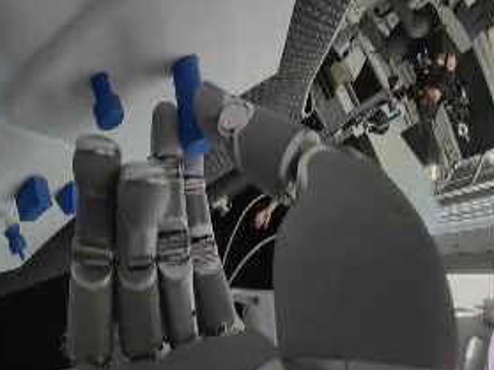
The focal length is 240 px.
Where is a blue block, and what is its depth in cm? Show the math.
Pixel: (32, 199)
Endpoints: (33, 176), (33, 220)
Span in pixels = 220 - 176 = 44 px
Actual span ~ 2.2 cm
Distance = focal length * actual span / span in pixels = 240 * 2.2 / 44 = 12.0 cm
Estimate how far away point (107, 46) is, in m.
0.09
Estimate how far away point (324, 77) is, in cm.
110.9
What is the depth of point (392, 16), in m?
1.91
